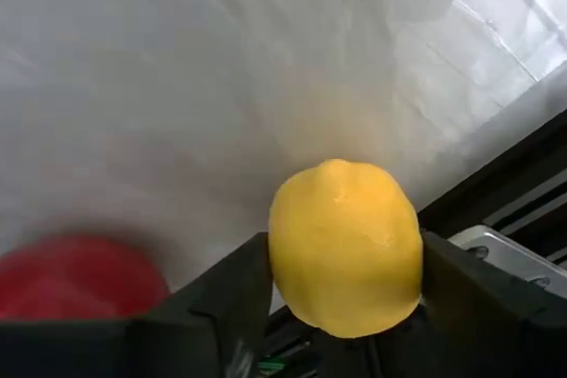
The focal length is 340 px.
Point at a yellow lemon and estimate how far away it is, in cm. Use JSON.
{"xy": [344, 235], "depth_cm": 8.7}
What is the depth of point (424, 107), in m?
0.105
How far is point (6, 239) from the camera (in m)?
0.123
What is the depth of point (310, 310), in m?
0.093
